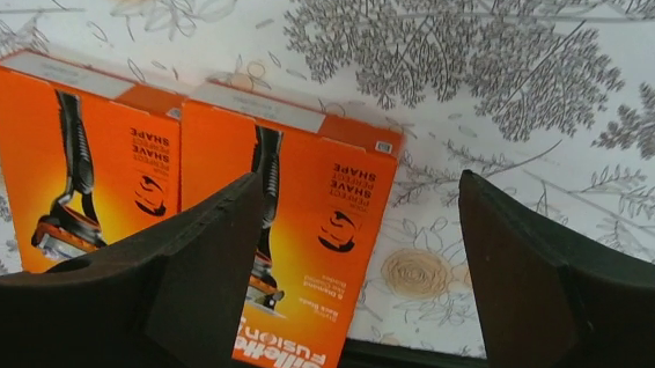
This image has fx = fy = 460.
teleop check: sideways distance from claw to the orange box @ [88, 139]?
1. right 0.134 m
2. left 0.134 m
2.
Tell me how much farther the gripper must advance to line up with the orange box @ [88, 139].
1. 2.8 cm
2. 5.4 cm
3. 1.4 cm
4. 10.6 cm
2.
